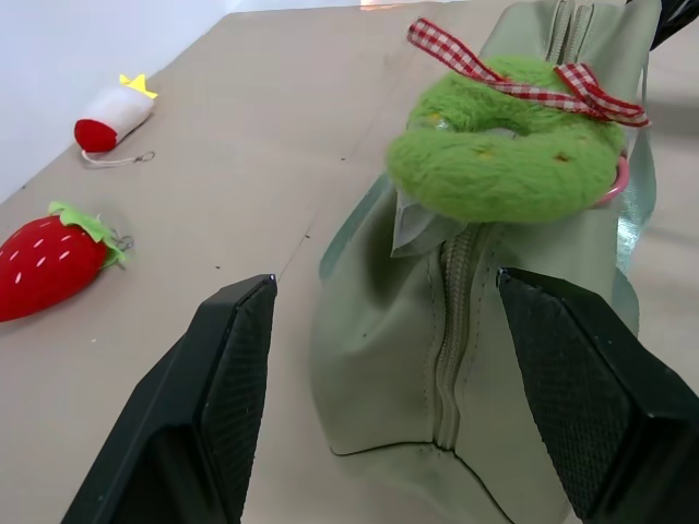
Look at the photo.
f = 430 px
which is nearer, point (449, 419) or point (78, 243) point (449, 419)
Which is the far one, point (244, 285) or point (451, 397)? point (451, 397)
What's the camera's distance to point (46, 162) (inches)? 20.2 inches
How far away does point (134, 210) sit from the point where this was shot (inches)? 16.4 inches
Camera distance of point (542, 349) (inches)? 3.2 inches
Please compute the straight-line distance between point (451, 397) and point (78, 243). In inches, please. 12.9 inches
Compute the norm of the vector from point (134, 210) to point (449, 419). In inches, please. 15.1 inches
